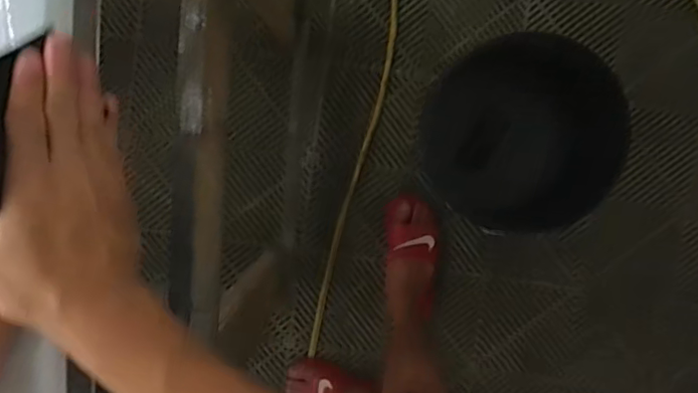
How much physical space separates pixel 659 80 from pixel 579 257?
41.1 cm

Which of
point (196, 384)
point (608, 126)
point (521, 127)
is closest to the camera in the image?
point (196, 384)

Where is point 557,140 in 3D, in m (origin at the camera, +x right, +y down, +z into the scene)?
(0.364, -0.098, 1.035)

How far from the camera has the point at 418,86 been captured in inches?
47.22

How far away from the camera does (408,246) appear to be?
1.162 metres

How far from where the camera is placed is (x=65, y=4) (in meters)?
0.379

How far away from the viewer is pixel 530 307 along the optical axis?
1188 millimetres

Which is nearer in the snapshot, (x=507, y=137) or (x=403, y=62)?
(x=507, y=137)

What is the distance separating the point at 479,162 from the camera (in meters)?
1.130

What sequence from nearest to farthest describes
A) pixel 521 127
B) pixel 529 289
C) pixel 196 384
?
pixel 196 384, pixel 521 127, pixel 529 289

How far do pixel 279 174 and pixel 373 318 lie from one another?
34.2 centimetres

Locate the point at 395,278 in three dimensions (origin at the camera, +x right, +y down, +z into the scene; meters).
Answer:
(0.091, 0.160, 1.162)

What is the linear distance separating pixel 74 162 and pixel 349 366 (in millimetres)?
929

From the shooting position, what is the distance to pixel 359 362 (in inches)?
46.82

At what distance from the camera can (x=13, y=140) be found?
0.345 m

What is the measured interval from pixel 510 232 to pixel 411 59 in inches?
15.66

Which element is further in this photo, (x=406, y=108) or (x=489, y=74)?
(x=406, y=108)

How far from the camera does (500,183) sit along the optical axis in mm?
1124

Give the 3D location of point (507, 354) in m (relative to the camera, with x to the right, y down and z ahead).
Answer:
(0.318, 0.316, 1.195)

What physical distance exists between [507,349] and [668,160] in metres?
0.510

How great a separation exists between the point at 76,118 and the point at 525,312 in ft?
3.317

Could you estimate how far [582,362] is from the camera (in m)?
1.131

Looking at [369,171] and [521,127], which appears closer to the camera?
[521,127]
